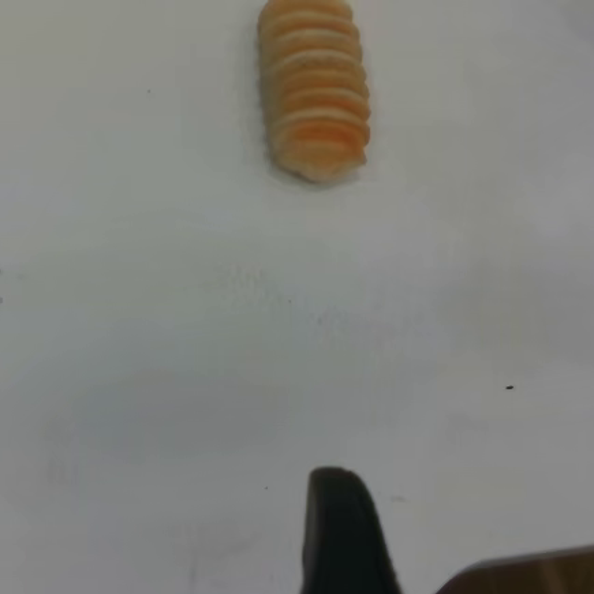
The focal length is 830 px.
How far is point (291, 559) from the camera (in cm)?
42.1
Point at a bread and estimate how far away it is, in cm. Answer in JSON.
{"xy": [313, 85], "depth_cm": 50.8}
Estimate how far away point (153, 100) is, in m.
0.558
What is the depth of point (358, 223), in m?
0.511
